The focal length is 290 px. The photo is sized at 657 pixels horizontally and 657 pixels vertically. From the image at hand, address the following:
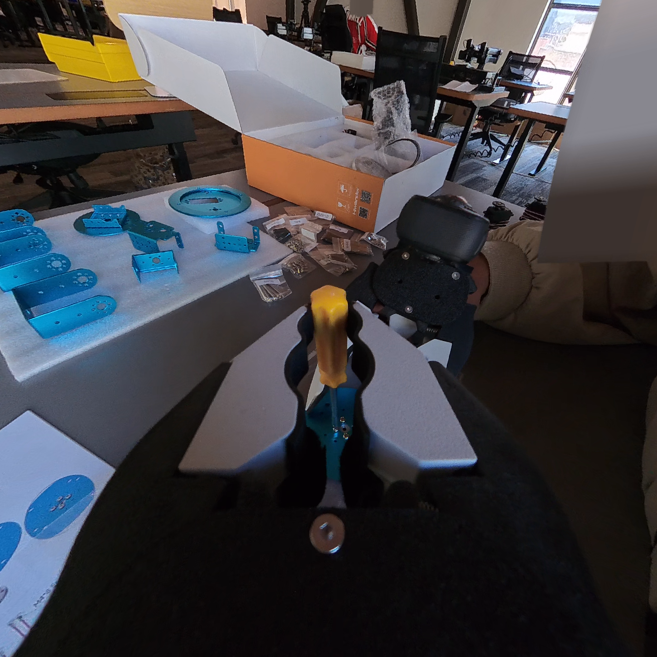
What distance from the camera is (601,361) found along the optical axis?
0.320 m

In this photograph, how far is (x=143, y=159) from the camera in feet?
5.095

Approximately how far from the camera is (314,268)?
0.396 m

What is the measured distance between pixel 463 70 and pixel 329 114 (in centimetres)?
235.7

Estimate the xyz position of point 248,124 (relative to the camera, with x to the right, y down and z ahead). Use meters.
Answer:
(-0.149, -0.382, 0.549)

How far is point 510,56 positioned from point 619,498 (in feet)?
16.764

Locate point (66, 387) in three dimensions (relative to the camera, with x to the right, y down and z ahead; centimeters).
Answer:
(-22.0, 5.0, 24.6)

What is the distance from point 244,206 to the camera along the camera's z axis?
1.494ft

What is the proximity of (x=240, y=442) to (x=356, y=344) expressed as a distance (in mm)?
62

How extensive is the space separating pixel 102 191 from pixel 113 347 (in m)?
2.075

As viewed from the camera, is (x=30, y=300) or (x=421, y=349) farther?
(x=30, y=300)

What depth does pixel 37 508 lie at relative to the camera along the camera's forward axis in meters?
0.186

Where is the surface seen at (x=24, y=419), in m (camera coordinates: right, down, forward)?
(-0.232, 0.070, 0.224)

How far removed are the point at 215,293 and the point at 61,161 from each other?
1752 millimetres

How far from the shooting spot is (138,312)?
30.7cm

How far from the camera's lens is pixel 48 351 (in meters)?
0.265

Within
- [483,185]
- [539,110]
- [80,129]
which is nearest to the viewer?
[80,129]

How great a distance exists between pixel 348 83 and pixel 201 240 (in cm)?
338.6

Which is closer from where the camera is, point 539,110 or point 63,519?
point 63,519

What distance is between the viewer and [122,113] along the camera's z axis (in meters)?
0.900

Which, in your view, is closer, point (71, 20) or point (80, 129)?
point (80, 129)

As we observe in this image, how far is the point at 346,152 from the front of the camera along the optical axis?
1.833 ft

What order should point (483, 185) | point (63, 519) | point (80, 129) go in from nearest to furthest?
point (63, 519)
point (80, 129)
point (483, 185)
